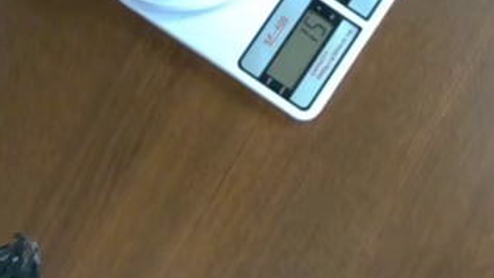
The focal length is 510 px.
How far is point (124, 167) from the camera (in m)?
0.347
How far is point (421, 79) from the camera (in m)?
0.346
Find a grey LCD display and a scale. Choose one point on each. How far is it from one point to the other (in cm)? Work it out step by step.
Grey LCD display: at (309, 35), depth ≈ 33.6 cm
Scale: at (278, 10), depth ≈ 33.6 cm
Offset in the image plane ≈ 2.6 cm
Depth offset = 33.6 − 33.6 = 0.0 cm
Total distance = √(offset in the image plane² + depth offset²) = √(2.6² + 0.0²) = 2.6 cm
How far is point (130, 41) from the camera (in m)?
0.361
